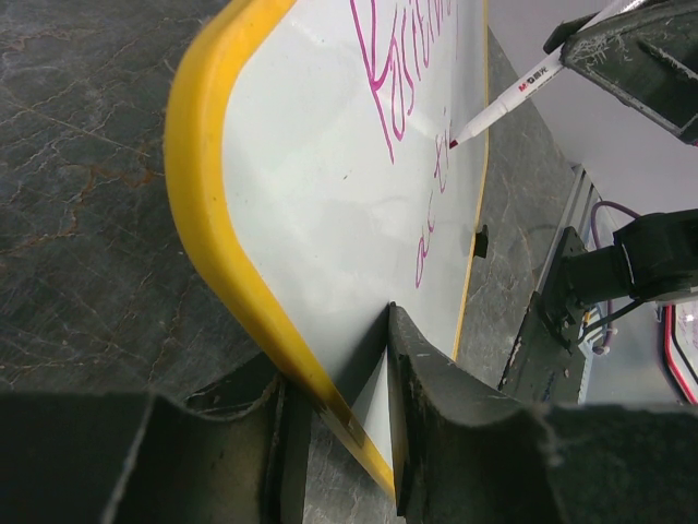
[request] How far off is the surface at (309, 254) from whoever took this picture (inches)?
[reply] Approximately 3.5 inches.
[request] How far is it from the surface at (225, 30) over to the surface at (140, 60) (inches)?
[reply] Approximately 9.1 inches.
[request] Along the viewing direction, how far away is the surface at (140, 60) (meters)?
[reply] Approximately 0.247 meters.
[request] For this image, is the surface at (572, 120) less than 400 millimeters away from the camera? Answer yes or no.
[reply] No.
